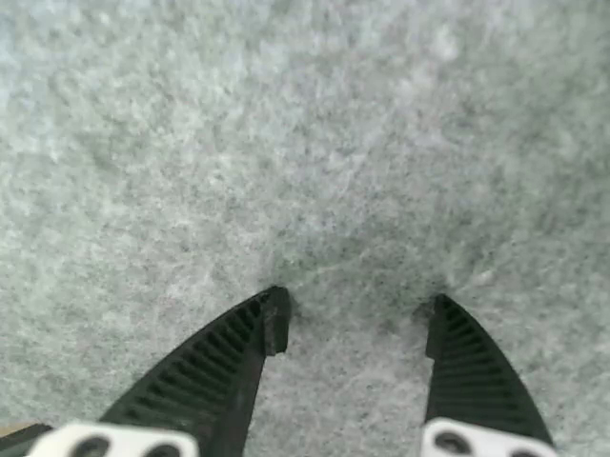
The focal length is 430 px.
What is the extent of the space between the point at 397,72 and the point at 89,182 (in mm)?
95

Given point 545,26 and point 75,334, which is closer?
point 545,26

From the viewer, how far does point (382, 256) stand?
0.437 feet

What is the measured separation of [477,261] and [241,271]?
7.4cm

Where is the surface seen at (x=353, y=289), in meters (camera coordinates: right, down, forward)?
(0.012, 0.020, 0.139)

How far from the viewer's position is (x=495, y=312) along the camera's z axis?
0.443 ft

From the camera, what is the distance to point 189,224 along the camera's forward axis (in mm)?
133

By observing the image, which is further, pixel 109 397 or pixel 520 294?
pixel 109 397

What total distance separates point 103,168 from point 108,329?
6.0cm

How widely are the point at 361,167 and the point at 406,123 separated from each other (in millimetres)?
17

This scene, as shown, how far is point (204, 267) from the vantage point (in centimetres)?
13.9

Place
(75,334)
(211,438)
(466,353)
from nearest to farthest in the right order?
(211,438) < (466,353) < (75,334)

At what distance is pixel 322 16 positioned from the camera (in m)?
0.107

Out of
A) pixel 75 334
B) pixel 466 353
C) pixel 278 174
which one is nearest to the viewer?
pixel 466 353

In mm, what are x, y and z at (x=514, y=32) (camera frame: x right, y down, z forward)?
(48, -48, 105)

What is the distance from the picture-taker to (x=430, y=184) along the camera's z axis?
123 millimetres

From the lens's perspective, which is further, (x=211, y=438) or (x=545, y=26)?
(x=545, y=26)

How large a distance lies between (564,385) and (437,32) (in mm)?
121

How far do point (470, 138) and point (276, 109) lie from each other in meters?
0.053

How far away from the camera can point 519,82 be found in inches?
4.31

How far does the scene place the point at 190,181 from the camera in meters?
0.127

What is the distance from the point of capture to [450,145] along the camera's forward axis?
118 millimetres

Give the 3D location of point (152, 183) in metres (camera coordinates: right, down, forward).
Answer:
(-0.049, -0.014, 0.128)
